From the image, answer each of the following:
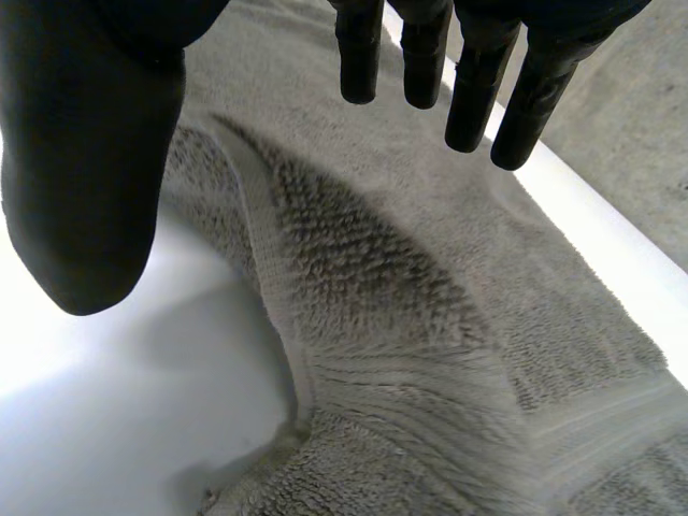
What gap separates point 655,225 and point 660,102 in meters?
0.167

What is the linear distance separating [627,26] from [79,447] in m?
0.754

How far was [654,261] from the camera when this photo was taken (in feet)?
1.766

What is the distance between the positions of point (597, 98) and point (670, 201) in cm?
17.9

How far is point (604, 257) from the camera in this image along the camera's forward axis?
0.453 m

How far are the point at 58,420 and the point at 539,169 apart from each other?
57.6 cm

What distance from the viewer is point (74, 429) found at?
164 millimetres

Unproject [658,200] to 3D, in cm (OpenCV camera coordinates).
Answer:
(44.6, -7.6, 58.8)

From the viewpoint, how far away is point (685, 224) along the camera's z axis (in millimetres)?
572

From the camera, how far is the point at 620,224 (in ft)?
1.895

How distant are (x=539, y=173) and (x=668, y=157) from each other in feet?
0.634

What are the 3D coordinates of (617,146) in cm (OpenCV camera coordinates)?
(40.3, -15.7, 61.0)

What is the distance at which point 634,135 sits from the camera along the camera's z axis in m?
0.593

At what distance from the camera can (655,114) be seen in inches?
22.56

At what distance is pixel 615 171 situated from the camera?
2.024 feet

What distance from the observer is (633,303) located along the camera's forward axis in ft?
1.334

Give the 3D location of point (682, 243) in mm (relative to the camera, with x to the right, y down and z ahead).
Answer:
(472, -15, 579)

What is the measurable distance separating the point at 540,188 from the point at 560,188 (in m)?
0.061
